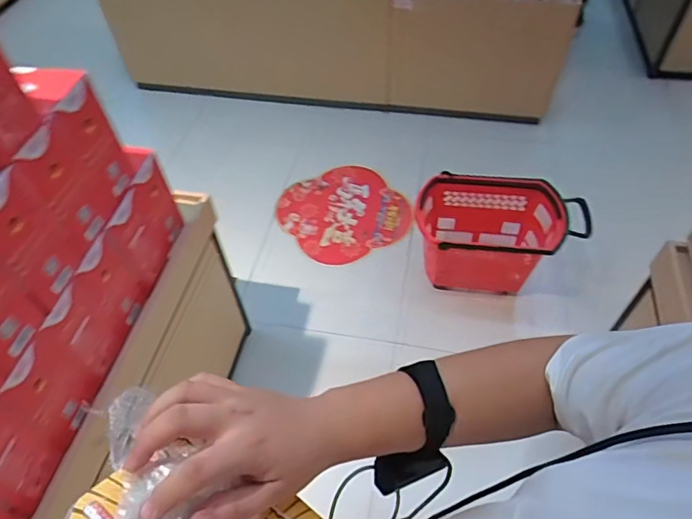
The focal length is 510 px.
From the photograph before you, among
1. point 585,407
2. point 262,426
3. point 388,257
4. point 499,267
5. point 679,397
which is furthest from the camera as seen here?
point 388,257

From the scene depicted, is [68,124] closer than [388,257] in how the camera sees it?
Yes

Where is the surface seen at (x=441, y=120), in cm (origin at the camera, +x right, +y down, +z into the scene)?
(43.1, -62.9, 230.8)

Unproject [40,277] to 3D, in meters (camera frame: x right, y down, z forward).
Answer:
(-0.494, 0.030, 0.823)

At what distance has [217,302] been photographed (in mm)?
1494

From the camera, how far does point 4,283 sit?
766 mm

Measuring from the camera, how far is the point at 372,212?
79.60 inches

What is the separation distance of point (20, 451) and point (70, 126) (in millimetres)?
540

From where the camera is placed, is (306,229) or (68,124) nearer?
(68,124)

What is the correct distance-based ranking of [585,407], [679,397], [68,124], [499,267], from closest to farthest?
1. [679,397]
2. [585,407]
3. [68,124]
4. [499,267]

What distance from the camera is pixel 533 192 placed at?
1.62 meters

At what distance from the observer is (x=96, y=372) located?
1008mm

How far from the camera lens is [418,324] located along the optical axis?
172.6cm

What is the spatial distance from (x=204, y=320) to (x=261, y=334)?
12.31 inches

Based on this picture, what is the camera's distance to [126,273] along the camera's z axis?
104.8 centimetres

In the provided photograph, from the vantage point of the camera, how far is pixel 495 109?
242.6 cm

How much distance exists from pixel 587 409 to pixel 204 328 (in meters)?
1.23

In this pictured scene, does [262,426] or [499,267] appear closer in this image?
[262,426]

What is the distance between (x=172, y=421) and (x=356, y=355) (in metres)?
1.42

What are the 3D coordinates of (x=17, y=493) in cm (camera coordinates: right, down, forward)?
(-54.3, 38.7, 84.4)

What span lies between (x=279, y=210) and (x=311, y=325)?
1.873ft

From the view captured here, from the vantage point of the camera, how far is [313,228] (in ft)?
6.58

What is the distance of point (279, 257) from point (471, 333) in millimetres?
741
